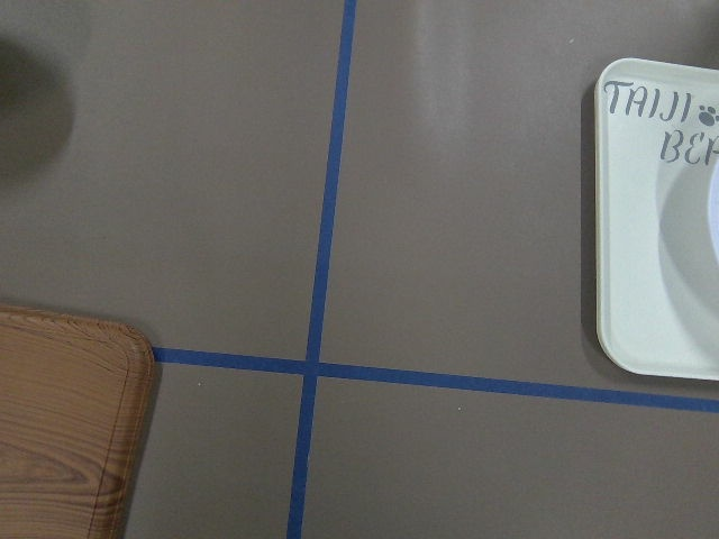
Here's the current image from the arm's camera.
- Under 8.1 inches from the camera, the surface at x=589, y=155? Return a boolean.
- false
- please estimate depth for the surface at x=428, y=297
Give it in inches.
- roughly 15.9 inches
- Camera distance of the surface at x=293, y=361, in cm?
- roughly 38.6 centimetres
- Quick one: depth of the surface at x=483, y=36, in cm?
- roughly 45.2 centimetres
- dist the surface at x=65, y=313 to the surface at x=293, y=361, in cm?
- roughly 16.7 centimetres
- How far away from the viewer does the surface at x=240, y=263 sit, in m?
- roughly 0.396 metres
